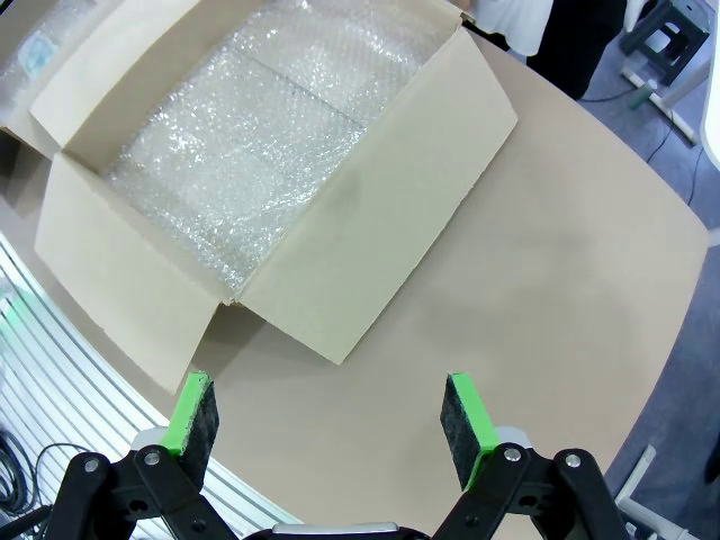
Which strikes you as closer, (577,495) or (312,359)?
(577,495)

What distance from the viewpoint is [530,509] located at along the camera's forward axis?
91mm

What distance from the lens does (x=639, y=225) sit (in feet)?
1.386

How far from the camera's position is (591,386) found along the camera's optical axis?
1.291 feet

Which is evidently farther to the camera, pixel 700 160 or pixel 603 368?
pixel 700 160

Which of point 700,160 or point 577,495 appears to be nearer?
point 577,495

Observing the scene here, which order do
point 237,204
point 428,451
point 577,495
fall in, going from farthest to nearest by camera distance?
point 428,451
point 237,204
point 577,495

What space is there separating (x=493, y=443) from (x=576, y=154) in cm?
44.8

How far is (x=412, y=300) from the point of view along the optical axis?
403 millimetres

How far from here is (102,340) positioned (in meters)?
0.398

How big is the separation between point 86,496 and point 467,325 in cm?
37.3

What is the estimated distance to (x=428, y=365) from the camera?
39.5 centimetres

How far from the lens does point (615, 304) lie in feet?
1.336

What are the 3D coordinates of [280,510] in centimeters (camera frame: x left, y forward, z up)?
(8.5, 38.2, -24.7)

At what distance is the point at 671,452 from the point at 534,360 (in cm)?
143.6

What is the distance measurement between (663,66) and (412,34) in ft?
6.606

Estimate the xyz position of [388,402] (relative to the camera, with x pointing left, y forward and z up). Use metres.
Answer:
(-0.028, 0.389, -0.122)

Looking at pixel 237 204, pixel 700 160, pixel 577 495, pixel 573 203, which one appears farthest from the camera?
pixel 700 160

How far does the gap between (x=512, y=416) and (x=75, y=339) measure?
0.501 meters

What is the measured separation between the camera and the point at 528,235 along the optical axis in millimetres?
416

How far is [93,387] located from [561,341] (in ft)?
1.739

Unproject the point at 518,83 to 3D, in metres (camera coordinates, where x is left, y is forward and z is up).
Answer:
(-0.197, 0.445, 0.243)

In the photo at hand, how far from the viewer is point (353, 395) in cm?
39.0
